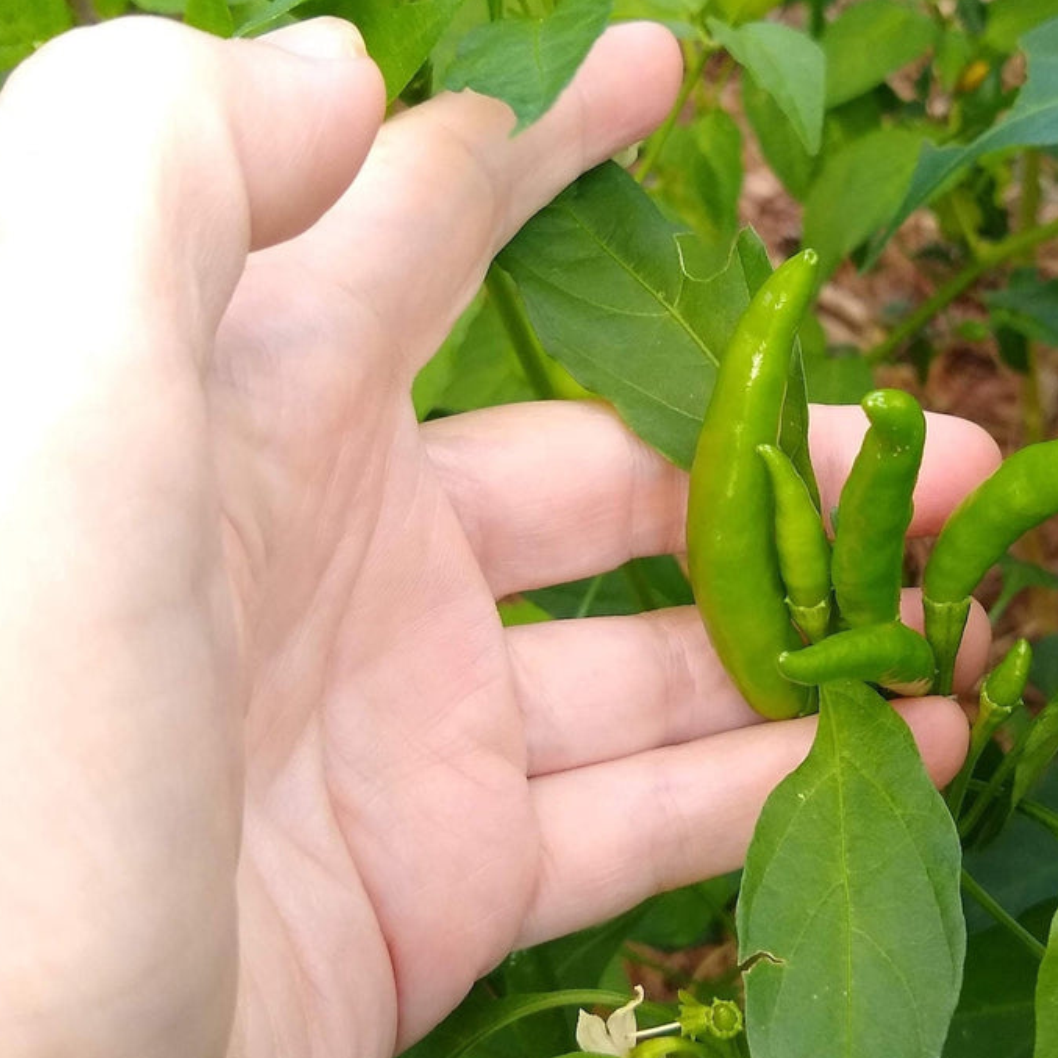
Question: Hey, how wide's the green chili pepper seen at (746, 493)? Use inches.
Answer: Approximately 0.4 inches

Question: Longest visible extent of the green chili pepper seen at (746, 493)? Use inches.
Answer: Approximately 2.3 inches

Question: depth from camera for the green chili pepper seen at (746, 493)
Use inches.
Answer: Approximately 10.2 inches

